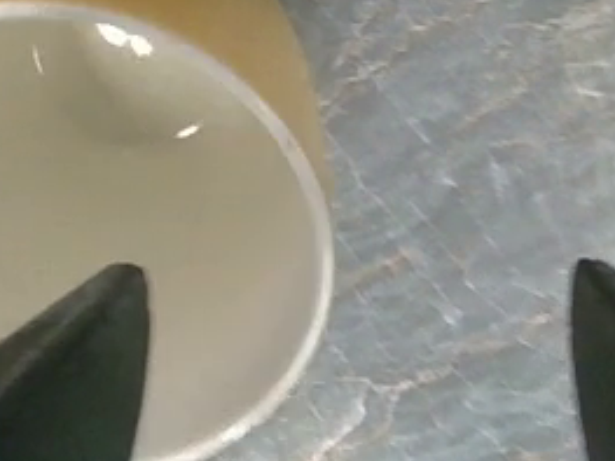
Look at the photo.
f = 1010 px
Behind the spot at pixel (246,244), at a greater camera distance, sits the spot at pixel (326,76), by 0.05 meters.
As far as I can tell, the yellow cup seen at (64,181) is 0.22 meters from the camera.
In this image, the spot at pixel (412,293) is behind the spot at pixel (220,398) by roughly 0.11 meters.
The spot at pixel (382,171) sits 0.26 meters from the camera.
